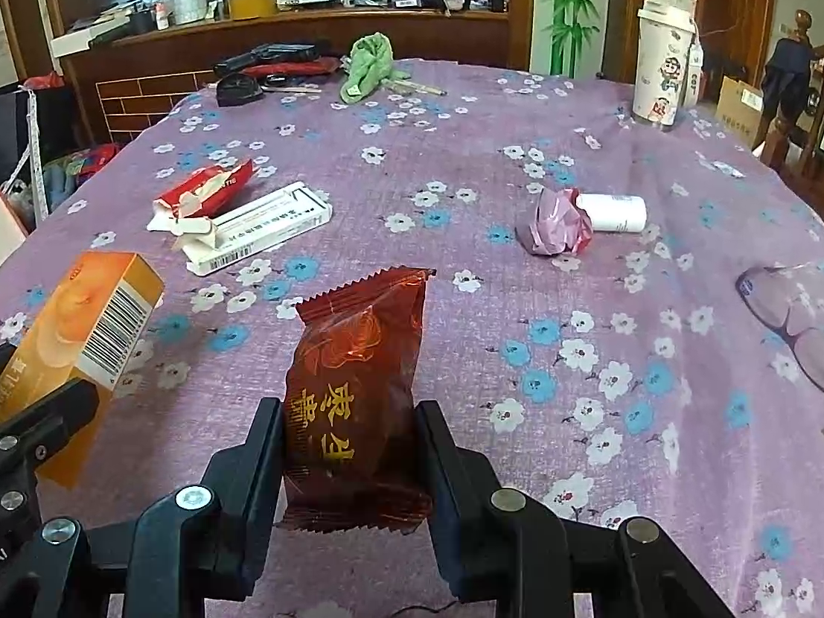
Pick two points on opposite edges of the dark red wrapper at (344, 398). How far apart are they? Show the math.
Physical size: about 3.2 cm
Edges: (285, 397), (413, 400)
Size in pixels = sqrt((413 - 285)^2 + (400 - 397)^2) = 128 px
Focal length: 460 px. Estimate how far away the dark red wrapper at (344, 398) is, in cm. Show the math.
Distance = focal length * physical size / size in pixels = 460 * 3.2 / 128 = 11.5 cm
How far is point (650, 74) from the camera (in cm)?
48.0
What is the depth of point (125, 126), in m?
1.142
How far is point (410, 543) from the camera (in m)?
0.172
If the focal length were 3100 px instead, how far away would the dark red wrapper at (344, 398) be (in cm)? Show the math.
Distance = focal length * physical size / size in pixels = 3100 * 3.2 / 128 = 77.5 cm
